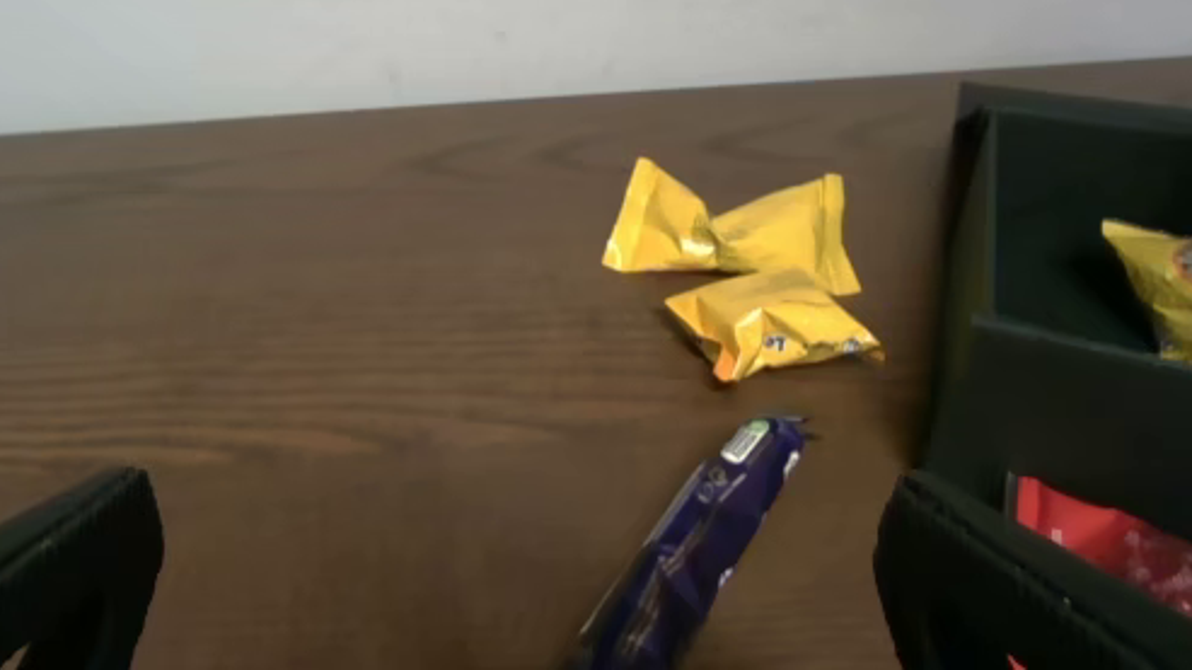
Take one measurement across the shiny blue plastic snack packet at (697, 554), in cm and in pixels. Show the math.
Actual size ≈ 2.6 cm
Edges: (656, 527), (726, 574)
Size in the image = √((726 - 656)² + (574 - 527)²) = 84 px
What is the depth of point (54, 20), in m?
0.570
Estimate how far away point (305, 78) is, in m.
0.600
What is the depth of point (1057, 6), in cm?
58.9
